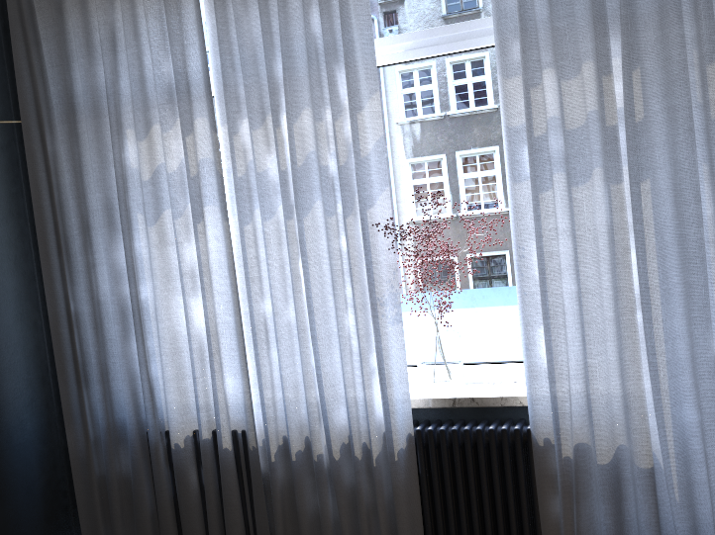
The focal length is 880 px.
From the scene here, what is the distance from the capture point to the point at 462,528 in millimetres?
3288

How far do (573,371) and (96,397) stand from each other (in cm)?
202

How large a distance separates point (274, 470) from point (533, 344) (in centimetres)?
114

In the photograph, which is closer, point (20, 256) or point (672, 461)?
point (672, 461)

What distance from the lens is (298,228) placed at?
3321 mm

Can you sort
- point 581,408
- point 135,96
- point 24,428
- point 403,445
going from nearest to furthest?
point 581,408 → point 403,445 → point 135,96 → point 24,428

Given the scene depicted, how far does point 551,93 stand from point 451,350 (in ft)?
3.36

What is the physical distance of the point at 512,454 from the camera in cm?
325

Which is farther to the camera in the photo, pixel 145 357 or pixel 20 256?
pixel 20 256

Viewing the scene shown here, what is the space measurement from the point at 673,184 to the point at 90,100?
2283 mm

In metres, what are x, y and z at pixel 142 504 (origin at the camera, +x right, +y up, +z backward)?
(-0.93, -1.03, -3.73)

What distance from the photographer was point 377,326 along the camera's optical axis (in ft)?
10.7

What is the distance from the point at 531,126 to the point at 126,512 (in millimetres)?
2388

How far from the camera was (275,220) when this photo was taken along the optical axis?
133 inches

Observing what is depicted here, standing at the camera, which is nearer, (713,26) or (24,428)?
(713,26)

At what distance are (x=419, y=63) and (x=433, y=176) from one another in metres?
0.45

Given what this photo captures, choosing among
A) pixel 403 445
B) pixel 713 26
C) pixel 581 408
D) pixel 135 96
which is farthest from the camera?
pixel 135 96

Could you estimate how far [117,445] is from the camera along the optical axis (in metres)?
3.79

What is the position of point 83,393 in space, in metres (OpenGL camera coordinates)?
(-1.21, -0.55, -3.79)

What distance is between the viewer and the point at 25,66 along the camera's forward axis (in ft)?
12.2

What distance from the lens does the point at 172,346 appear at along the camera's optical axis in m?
3.62

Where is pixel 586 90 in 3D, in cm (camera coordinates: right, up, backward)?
(76, 59, -297)

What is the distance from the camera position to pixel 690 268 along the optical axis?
113 inches
